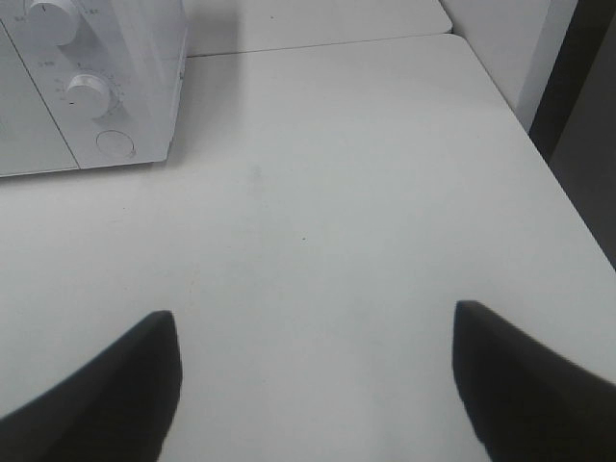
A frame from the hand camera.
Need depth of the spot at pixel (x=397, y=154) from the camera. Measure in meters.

0.549

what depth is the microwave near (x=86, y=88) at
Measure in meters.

0.426

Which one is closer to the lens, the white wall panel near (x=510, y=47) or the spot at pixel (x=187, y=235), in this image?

spot at pixel (x=187, y=235)

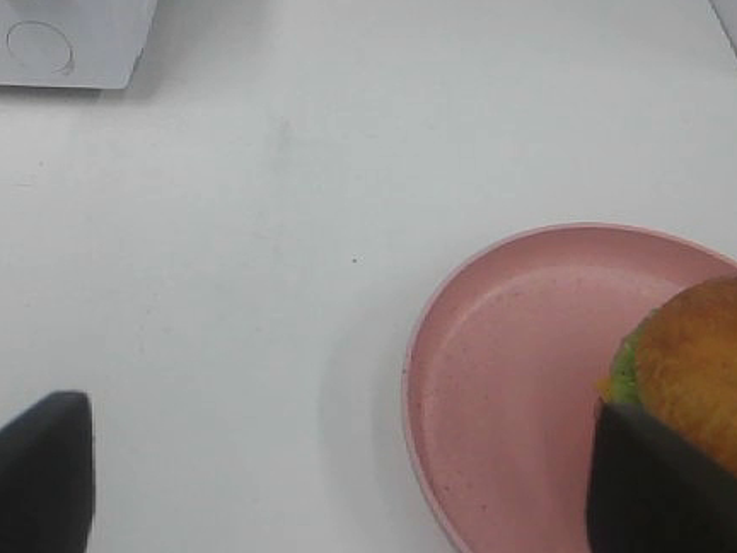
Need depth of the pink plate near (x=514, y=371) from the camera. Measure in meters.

0.410

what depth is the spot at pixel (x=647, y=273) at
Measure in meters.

0.443

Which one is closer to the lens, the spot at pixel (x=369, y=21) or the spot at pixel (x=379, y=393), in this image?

spot at pixel (x=379, y=393)

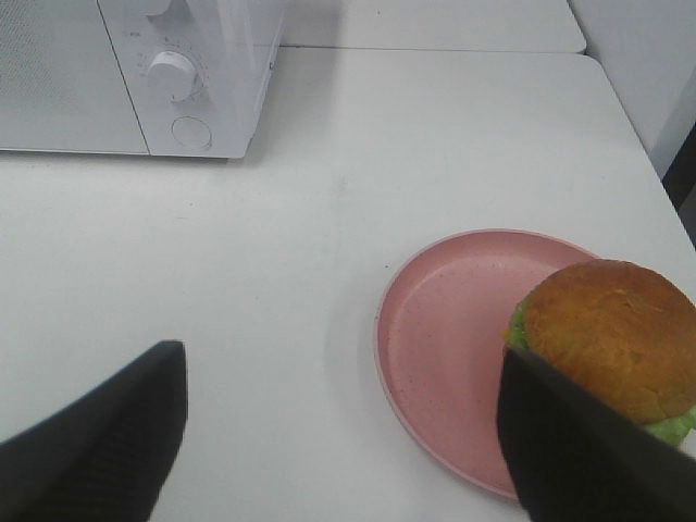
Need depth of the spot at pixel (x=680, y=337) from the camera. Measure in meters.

0.279

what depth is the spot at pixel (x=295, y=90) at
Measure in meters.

0.619

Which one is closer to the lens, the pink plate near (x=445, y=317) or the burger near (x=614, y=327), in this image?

burger

